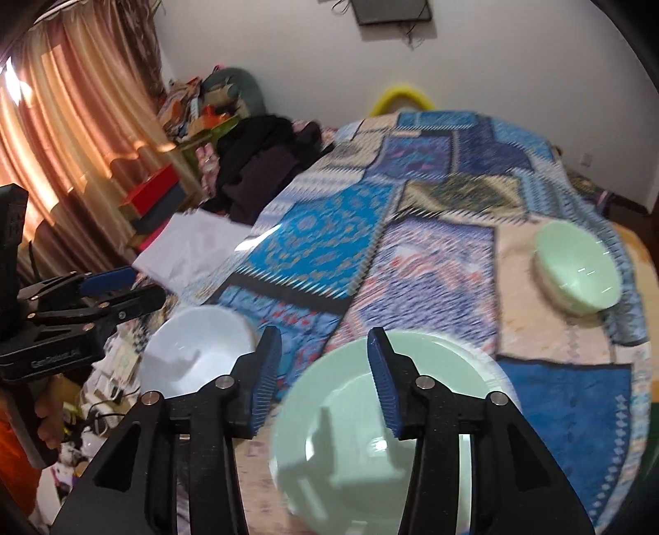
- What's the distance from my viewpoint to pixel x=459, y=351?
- 7.1 inches
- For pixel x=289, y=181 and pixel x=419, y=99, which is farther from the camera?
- pixel x=419, y=99
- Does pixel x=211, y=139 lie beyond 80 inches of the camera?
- no
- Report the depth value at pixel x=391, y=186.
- 17.0 inches
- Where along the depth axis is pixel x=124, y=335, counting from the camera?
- 22.6 inches
